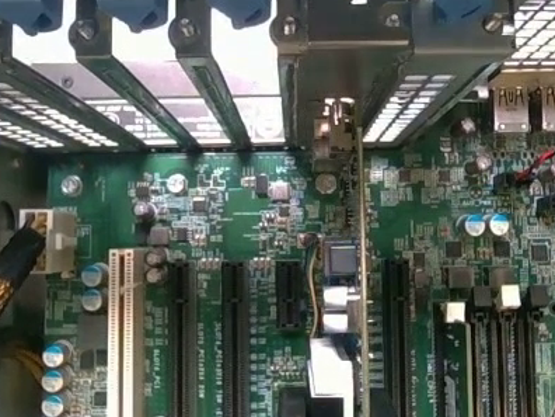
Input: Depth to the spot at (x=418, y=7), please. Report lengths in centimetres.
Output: 10.6
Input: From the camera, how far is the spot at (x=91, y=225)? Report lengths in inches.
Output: 8.6
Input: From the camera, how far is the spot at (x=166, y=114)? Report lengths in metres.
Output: 0.167
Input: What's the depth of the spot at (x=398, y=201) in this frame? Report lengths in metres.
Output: 0.215
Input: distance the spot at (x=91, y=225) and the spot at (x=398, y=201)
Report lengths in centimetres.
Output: 12.1
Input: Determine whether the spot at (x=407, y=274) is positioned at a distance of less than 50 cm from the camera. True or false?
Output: true
